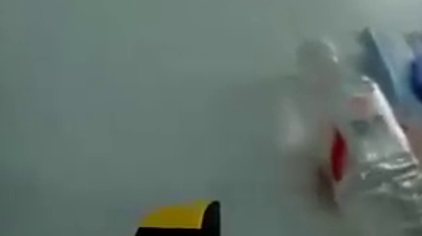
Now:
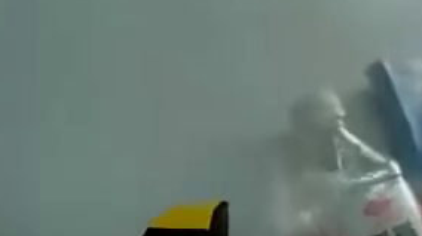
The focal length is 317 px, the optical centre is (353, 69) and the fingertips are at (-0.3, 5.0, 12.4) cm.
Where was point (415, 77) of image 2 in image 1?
[396, 48]
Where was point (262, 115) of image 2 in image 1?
[262, 71]
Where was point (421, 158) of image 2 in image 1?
[402, 105]
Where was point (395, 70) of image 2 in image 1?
[380, 39]
